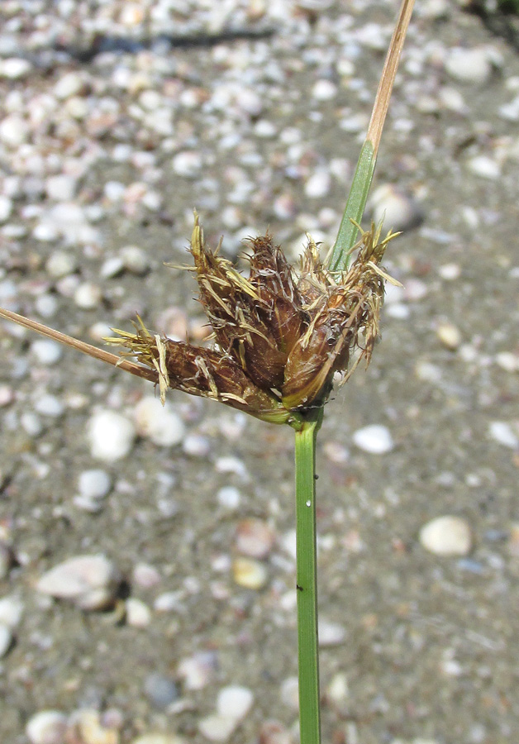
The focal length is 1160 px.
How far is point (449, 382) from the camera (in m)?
0.307
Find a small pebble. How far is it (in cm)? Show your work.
Position in the image: (83, 582)
Edge pixels: (37, 582), (119, 582)
Span in the image = 119 - 37 = 82 px
Real span ≈ 1.7 cm
Depth = focal length · real span / span in the image = 1160 · 1.7 / 82 = 24.0 cm
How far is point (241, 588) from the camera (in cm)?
25.6
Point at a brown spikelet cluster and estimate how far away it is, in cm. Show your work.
Position in the image: (271, 328)
Edge pixels: (152, 368), (390, 279)
Span in the image = √((390 - 152)² + (368 - 279)²) = 254 px
Real span ≈ 3.1 cm
Depth = focal length · real span / span in the image = 1160 · 3.1 / 254 = 14.2 cm
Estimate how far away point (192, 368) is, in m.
0.139
